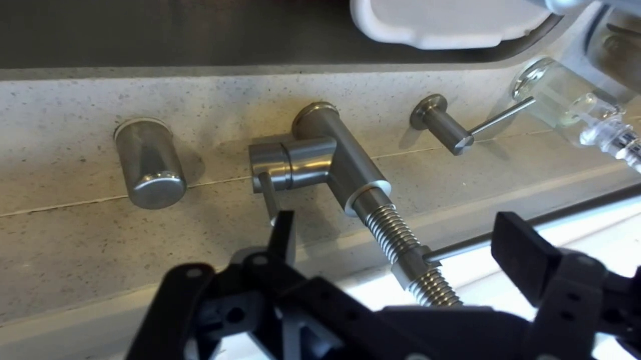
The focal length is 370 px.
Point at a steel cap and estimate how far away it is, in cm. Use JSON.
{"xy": [150, 165], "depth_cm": 27.7}
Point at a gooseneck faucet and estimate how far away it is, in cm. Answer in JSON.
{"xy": [358, 172], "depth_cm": 32.3}
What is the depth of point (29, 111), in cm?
26.2
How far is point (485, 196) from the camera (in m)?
0.485
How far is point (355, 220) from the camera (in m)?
0.397
